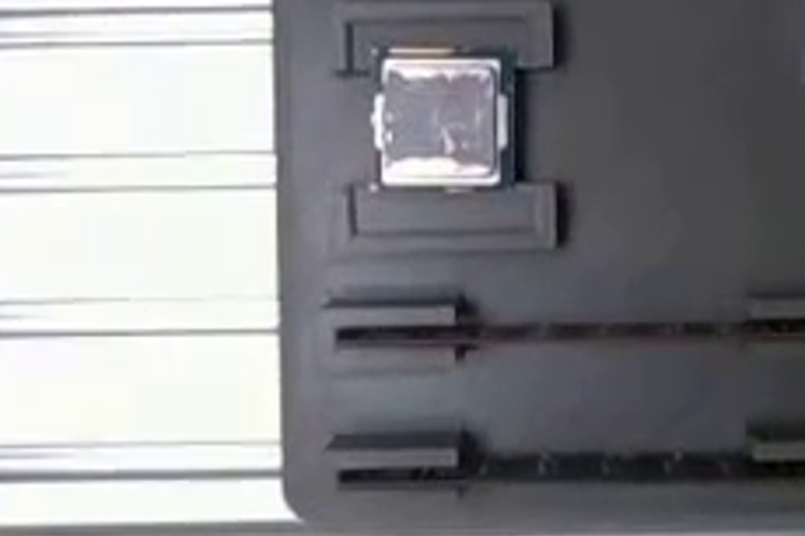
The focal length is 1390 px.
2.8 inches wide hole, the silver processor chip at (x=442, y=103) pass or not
yes
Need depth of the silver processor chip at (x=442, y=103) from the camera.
The camera depth at the silver processor chip at (x=442, y=103) is 14 inches.
